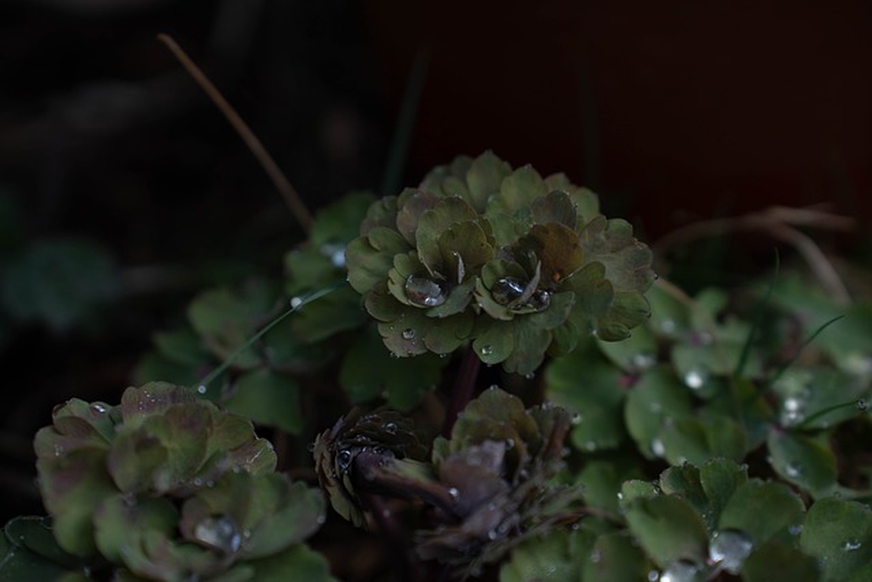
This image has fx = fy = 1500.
<question>Roughly how long would you say the leaf rosette at column 496, row 265 is?
a) 7.6 centimeters b) 3.8 centimeters</question>
<answer>b)</answer>
<question>Width of the curved grass stalk at column 267, row 327 please.</question>
<answer>0.1 centimeters.</answer>
<question>width of the clover-like leaf at column 668, row 529?</question>
<answer>1.1 centimeters.</answer>
<question>In the real world, how wide is the plant stem at column 462, row 389?</question>
<answer>0.3 centimeters.</answer>
